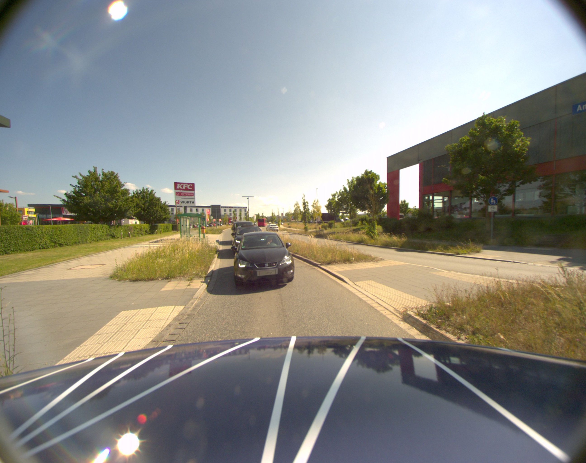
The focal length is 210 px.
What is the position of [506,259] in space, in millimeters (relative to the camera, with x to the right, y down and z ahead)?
(9630, 1158, 9348)

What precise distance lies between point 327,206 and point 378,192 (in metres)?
11.7

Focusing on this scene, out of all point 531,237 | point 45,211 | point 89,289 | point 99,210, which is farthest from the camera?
point 45,211

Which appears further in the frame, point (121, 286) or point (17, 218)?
point (17, 218)

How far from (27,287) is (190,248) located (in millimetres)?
4909

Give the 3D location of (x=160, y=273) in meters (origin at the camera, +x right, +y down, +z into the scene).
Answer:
(-4.31, 1.27, 6.62)

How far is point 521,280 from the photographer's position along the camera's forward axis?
5974 millimetres

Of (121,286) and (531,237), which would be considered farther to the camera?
(531,237)

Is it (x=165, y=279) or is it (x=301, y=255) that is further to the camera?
(x=301, y=255)

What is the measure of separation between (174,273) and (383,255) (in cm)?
1007

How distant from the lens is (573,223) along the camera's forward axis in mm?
13873

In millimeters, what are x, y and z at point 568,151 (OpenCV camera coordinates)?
(21377, -6433, 16067)

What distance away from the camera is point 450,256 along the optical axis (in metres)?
10.4

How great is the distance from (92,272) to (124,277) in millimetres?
2520

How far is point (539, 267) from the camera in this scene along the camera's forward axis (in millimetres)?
7819

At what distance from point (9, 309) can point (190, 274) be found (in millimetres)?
3680

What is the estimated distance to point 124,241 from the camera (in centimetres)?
1782

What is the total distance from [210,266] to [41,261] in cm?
791

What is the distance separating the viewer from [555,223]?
50.7ft

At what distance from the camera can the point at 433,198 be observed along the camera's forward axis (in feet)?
88.3

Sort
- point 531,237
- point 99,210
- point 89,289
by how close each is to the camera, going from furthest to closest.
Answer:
point 99,210, point 531,237, point 89,289

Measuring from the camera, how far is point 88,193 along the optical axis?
1780 centimetres

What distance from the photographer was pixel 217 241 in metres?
20.4
